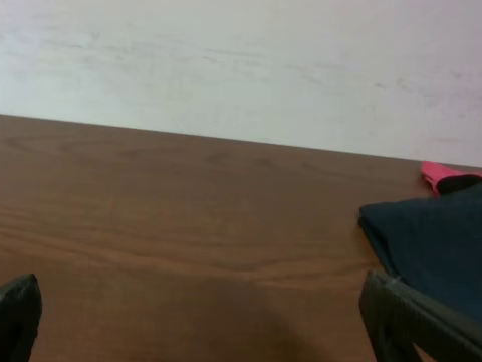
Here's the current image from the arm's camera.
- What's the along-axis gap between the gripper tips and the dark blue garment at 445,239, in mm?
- 221 millimeters.
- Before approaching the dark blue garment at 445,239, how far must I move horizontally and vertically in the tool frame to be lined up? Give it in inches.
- 10.5 inches right; 5.2 inches down.
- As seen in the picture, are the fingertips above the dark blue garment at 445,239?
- No.
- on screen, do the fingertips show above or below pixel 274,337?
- Above.
